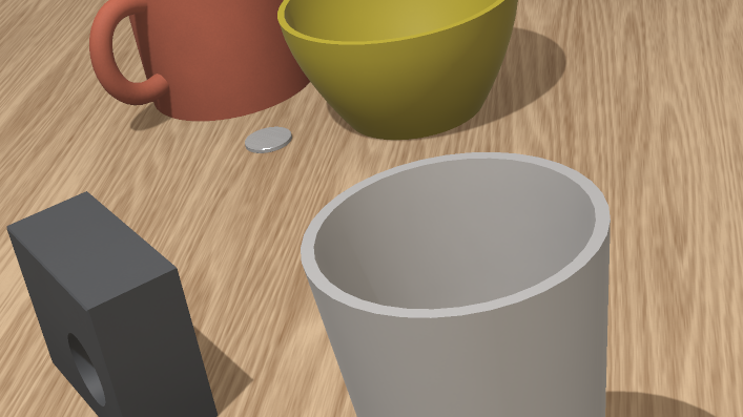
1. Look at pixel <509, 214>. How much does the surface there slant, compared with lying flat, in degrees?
84 deg.
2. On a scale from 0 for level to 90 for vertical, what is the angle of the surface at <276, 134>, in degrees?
0 deg.
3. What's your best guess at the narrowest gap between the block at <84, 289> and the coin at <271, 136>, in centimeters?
12.2 cm.
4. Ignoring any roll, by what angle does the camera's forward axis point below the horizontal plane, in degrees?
30 deg.
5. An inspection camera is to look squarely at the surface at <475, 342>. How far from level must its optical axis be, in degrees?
6 deg.
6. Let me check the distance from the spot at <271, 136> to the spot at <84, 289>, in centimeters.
19.6 cm.
